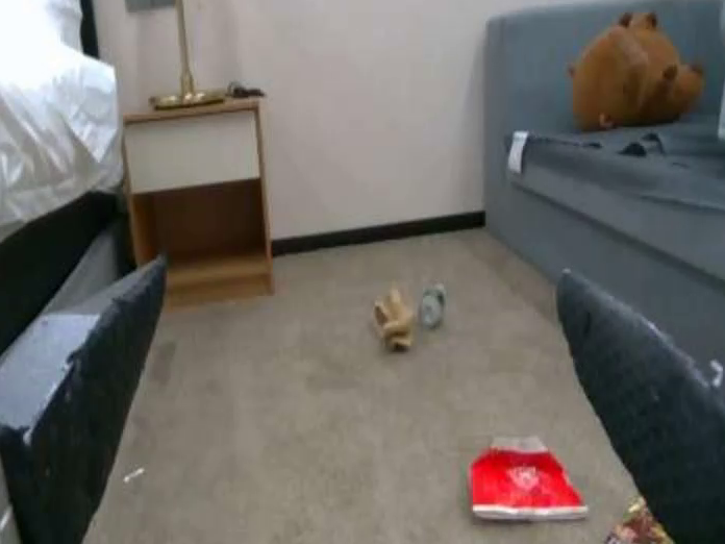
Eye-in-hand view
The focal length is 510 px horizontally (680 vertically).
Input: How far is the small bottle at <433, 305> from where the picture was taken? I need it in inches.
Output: 51.9
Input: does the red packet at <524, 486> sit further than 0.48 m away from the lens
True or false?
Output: true
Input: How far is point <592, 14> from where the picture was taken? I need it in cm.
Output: 178.3
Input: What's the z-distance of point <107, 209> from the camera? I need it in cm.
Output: 147.3
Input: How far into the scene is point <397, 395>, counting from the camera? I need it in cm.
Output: 107.7
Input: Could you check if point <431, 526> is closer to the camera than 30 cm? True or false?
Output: false
